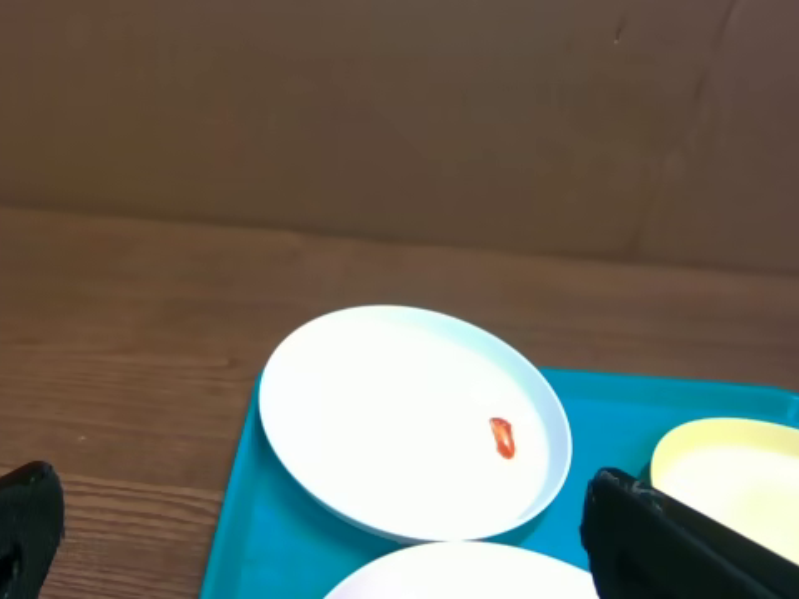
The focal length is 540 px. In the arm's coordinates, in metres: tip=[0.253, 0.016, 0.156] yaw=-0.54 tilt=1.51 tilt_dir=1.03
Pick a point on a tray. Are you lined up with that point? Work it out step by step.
Tray: pixel (285, 549)
Where the gripper would land if lowered vertically: below the picture
Gap right in the picture ≈ -0.004 m
Gap up in the picture ≈ 0.105 m
Picture right, in the arm's axes = (cos(yaw), sin(yaw)) = (cos(-0.54), sin(-0.54)) = (0.858, -0.514)
Picture up, in the arm's axes = (-sin(yaw), cos(yaw)) = (0.514, 0.858)
Move = gap right * picture right + gap up * picture up = -0.004 * (0.858, -0.514) + 0.105 * (0.514, 0.858) = (0.051, 0.092) m
Goal = tip + move = (0.253, 0.016) + (0.051, 0.092) = (0.304, 0.108) m
Length of the move = sqrt(0.051^2 + 0.092^2) = 0.105 m
Lined up (within 0.02 m)? 0.105 >= 0.02, so no
